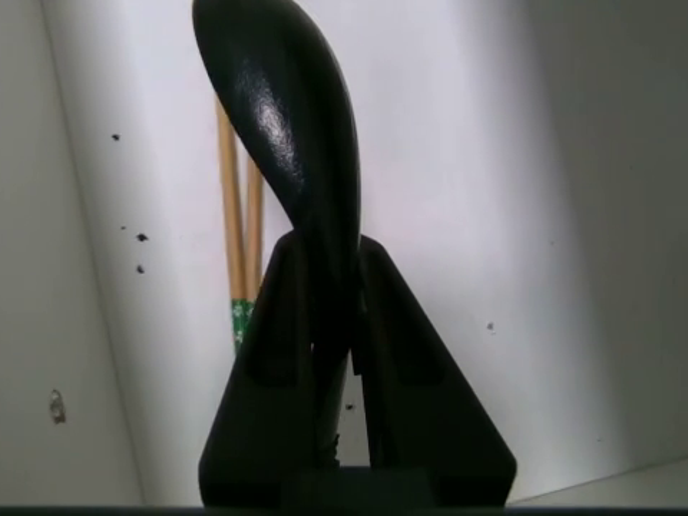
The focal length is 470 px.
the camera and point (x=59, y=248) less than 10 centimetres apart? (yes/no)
no
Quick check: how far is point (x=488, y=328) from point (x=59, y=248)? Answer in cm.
18.0 centimetres
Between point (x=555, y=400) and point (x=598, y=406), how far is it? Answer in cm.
2.0 centimetres
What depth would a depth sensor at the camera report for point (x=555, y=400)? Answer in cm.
21.4 centimetres
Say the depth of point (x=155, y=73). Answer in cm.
19.6 centimetres
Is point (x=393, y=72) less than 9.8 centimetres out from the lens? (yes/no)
no
